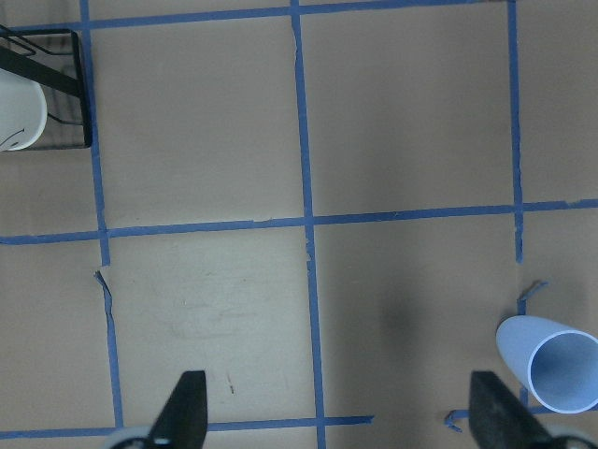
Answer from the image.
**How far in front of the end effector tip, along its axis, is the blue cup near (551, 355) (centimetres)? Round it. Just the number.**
31

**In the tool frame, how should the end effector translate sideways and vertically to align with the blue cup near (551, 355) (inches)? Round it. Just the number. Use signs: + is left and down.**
-11, 5

